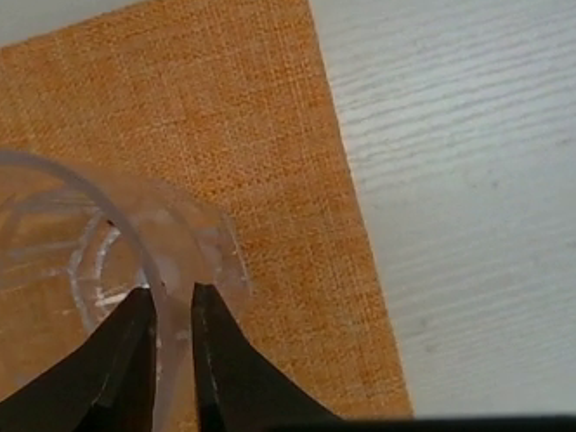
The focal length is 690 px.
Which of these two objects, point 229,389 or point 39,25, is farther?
point 39,25

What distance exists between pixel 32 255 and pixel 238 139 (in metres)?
0.079

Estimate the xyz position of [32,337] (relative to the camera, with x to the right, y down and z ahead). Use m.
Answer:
(-0.088, 0.042, 0.227)

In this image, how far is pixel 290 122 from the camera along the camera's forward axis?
224mm

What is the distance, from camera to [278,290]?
229mm

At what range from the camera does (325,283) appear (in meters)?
0.228

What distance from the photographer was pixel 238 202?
228 mm

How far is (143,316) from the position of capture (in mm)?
124

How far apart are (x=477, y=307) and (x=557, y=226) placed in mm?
38

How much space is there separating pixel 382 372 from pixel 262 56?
11.0 centimetres

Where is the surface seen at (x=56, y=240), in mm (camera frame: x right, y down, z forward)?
(-77, 8, 220)

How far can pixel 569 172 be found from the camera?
242mm

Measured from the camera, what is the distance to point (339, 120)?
0.790ft

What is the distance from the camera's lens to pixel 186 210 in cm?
21.5

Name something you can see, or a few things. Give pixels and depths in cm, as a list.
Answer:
- orange woven cloth mat (212, 85): 22.2 cm

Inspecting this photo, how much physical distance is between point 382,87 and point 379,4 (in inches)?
1.13
